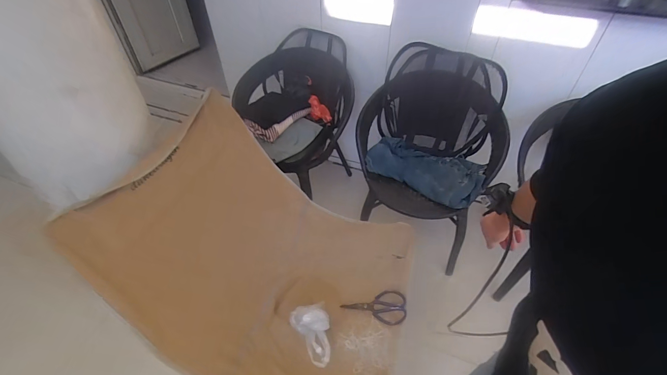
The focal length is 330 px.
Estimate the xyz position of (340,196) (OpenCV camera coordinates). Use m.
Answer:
(0.037, 0.048, 1.758)

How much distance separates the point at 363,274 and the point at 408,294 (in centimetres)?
15.0

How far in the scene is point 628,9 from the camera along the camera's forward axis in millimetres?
1046

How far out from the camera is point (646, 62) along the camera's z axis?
102.3cm

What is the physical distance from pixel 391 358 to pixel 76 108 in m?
0.894

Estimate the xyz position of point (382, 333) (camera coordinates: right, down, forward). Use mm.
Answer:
(139, 412, 922)

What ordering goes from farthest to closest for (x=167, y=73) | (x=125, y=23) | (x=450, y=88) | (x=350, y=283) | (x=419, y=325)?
(x=167, y=73), (x=125, y=23), (x=450, y=88), (x=350, y=283), (x=419, y=325)

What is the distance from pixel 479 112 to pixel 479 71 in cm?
19.1

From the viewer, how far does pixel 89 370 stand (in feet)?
3.701

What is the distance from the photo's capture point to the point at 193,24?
210.3cm

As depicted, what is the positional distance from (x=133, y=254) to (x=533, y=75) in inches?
58.00

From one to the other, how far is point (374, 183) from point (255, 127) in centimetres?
51.1

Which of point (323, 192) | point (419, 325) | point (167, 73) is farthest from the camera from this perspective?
point (167, 73)

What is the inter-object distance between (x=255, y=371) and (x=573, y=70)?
151.2cm

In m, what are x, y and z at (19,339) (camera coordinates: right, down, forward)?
(-1.091, 0.527, 1.133)

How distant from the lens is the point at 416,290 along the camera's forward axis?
0.989m

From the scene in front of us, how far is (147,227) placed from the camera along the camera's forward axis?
0.710 m

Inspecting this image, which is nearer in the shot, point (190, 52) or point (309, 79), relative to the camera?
point (309, 79)

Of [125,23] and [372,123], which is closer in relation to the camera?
[372,123]

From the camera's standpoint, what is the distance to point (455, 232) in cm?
120.3

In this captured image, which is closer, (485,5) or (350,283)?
(350,283)

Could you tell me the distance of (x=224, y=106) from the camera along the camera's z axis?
81.6cm

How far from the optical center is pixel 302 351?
0.891m
